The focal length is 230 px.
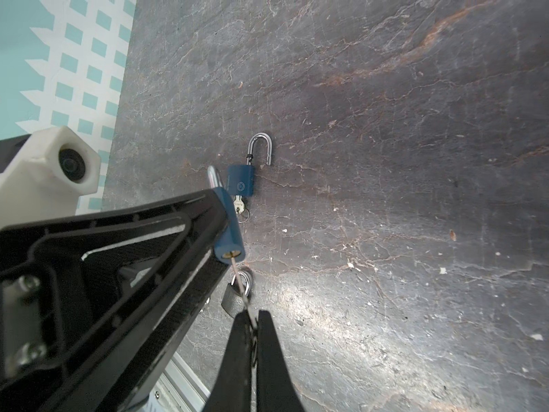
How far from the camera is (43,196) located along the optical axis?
11.2 centimetres

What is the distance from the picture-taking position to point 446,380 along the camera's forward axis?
0.587ft

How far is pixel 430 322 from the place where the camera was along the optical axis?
0.185 metres

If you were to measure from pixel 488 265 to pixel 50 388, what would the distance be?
23.2 centimetres

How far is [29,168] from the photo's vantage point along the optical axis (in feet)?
0.346

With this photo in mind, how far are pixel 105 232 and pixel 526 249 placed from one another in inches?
9.27

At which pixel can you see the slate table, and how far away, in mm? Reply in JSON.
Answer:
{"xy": [394, 214], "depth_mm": 199}

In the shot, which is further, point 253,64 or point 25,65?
point 25,65

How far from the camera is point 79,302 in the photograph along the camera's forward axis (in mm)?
77

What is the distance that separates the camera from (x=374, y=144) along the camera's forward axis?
0.209 meters

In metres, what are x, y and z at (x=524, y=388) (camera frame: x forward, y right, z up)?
(0.160, 0.152, -0.104)

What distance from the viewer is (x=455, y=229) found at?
179 millimetres

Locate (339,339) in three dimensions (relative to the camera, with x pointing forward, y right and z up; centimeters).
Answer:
(21.8, 5.7, -11.2)

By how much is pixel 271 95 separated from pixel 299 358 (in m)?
0.268

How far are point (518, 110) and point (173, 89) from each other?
422 millimetres

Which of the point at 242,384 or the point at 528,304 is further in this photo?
the point at 528,304

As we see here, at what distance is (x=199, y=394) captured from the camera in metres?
0.312

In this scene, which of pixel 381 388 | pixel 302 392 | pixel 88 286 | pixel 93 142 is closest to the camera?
pixel 88 286

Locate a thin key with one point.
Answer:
(238, 279)
